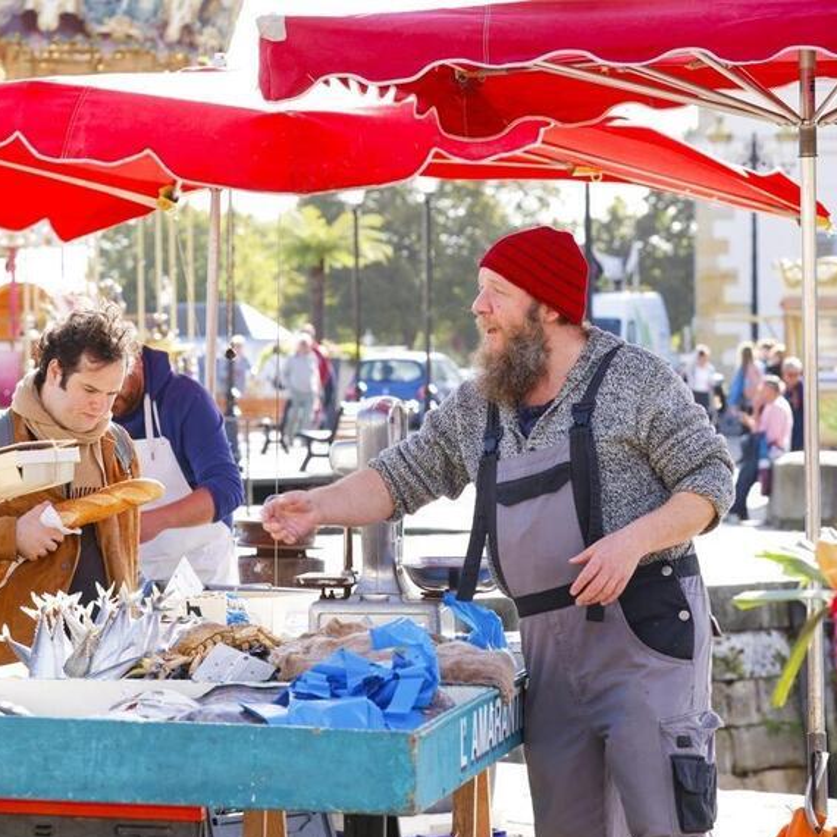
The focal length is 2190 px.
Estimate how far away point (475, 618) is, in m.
5.203
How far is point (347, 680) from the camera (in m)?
3.978
